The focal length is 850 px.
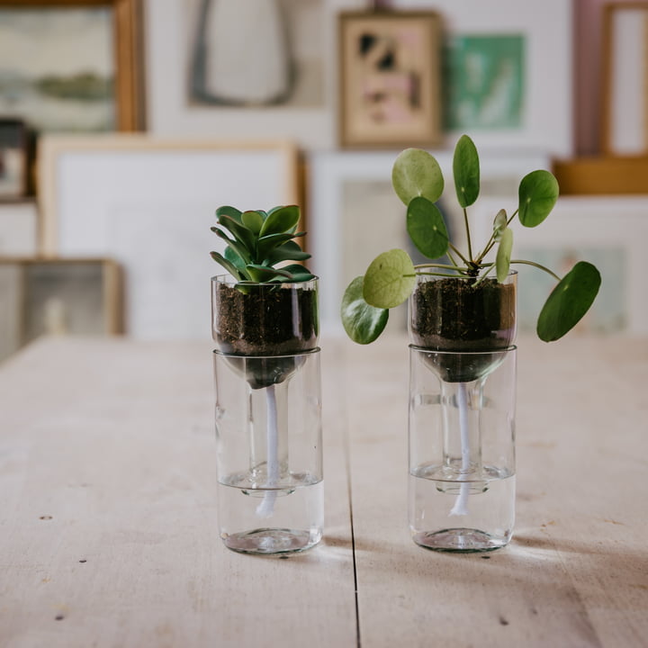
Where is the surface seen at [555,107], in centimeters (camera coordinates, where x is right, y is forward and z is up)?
(77, 282, 72)

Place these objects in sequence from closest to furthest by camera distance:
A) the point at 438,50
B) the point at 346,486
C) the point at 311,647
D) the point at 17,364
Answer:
1. the point at 311,647
2. the point at 346,486
3. the point at 17,364
4. the point at 438,50

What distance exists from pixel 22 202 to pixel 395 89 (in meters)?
1.32

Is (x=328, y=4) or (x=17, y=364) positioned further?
(x=328, y=4)

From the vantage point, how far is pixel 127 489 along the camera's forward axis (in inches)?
32.5

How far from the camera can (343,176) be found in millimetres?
2840

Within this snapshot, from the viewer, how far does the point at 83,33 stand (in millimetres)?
2883

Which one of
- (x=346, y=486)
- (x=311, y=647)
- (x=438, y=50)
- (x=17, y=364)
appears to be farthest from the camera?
(x=438, y=50)

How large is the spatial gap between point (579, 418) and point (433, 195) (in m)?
0.62

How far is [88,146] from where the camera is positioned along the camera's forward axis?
9.27 ft

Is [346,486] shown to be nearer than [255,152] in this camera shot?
Yes

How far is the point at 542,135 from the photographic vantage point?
2834 mm

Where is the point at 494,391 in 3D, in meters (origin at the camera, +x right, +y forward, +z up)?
(0.13, 0.62, -0.05)

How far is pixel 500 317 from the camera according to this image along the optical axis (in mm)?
589

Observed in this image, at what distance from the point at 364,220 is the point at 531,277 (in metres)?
0.59

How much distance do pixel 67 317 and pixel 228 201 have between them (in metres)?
0.67

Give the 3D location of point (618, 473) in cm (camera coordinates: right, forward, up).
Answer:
(30, 86, -15)

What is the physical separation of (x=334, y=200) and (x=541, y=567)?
2324mm

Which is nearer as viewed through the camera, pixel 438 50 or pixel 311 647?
pixel 311 647

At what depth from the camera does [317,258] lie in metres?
2.89

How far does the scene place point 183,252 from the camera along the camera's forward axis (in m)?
2.85

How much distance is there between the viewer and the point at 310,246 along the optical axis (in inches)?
113

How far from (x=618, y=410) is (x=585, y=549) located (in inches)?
22.3
